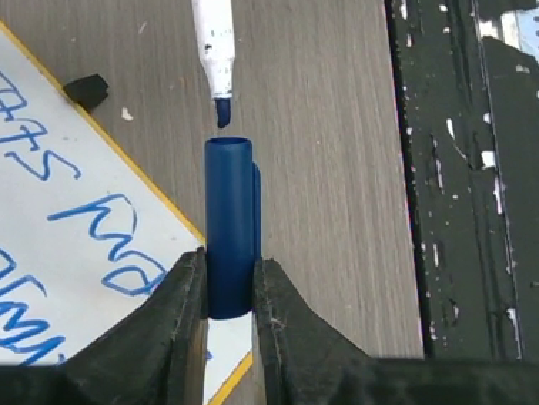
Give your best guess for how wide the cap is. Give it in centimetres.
~1.2 cm
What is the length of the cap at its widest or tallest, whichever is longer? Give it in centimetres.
~4.2 cm
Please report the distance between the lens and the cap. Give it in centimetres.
~13.8 cm
